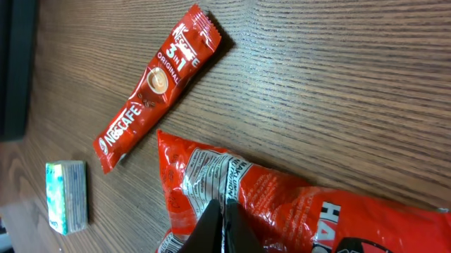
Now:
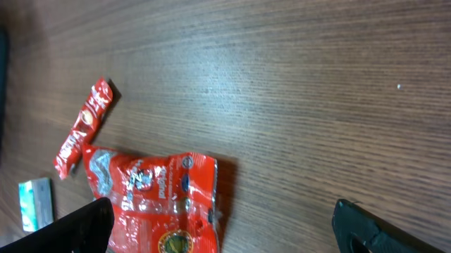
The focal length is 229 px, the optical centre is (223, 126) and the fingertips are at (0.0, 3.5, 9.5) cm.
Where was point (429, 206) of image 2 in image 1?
out of view
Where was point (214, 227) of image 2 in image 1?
out of view
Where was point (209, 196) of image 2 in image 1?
out of view
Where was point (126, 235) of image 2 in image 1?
out of view
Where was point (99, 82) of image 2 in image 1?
[191, 16]
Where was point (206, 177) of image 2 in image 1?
out of view
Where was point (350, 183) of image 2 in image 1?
out of view
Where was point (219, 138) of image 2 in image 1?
out of view
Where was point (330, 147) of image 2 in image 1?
out of view
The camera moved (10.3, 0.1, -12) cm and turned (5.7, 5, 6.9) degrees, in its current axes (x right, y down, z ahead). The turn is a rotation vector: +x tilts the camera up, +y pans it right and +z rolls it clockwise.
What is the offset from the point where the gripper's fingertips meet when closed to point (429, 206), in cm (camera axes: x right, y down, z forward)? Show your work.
Match in image 1: out of view, so can't triangulate
Estimated depth: about 11.5 cm
Right of the camera: about 10.5 cm
Down from the camera: about 4.1 cm
From the fingertips = (right, down, depth) - fingertips = (10.5, 4.1, 11.5) - (0.0, 3.5, 9.5) = (10.5, 0.6, 2.0) cm
Between the fingers? no
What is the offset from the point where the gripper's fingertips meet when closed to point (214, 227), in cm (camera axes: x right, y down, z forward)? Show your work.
Match in image 1: out of view, so can't triangulate
Estimated depth: about 17.4 cm
Right of the camera = (x - centre x) * depth / focal length = (214 - 223) * 17.4 / 229 = -0.7 cm
Down from the camera = (y - centre y) * depth / focal length = (227 - 126) * 17.4 / 229 = 7.7 cm
From the fingertips = (right, down, depth) - fingertips = (-0.7, 7.7, 17.4) - (0.0, 3.5, 9.5) = (-0.7, 4.2, 7.9) cm
Between the fingers? no
